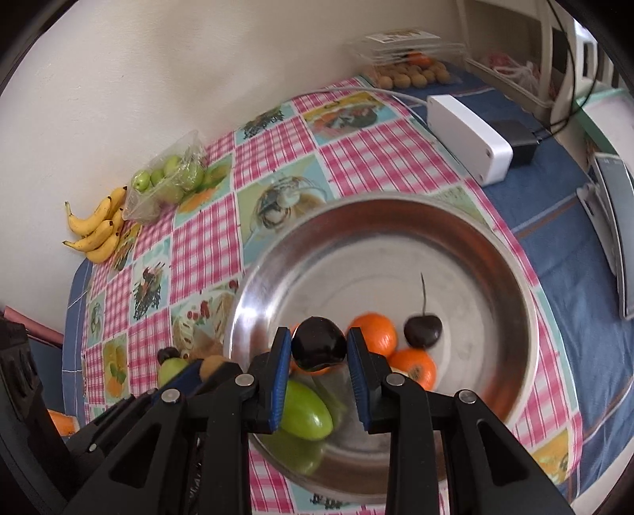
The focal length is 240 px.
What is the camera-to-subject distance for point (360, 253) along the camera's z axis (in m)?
0.207

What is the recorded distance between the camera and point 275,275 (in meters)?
0.211

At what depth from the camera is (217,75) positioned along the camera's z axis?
30.2 centimetres

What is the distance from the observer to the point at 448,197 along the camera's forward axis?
19.9 cm

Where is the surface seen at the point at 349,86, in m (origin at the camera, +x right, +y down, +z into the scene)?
(0.058, -0.322, 0.327)

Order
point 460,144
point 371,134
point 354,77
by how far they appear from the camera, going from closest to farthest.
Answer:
point 460,144 < point 371,134 < point 354,77

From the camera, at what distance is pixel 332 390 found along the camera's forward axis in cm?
17.4

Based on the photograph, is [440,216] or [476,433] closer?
[476,433]

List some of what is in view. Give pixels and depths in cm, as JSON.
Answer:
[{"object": "glossy dark plum", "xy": [318, 348], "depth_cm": 11.8}, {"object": "dark stemmed cherry", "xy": [422, 330], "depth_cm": 15.0}]

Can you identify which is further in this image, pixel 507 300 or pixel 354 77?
pixel 354 77

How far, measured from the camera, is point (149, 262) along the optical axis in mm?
330

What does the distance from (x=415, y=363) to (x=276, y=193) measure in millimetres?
233

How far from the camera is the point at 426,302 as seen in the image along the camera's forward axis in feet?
0.573

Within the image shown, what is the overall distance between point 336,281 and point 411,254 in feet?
0.223

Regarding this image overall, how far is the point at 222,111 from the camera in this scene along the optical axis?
36.3cm

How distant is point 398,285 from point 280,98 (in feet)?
1.323

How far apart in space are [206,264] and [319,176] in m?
0.171

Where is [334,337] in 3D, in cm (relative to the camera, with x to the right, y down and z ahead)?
(0.9, 3.3, 12.1)
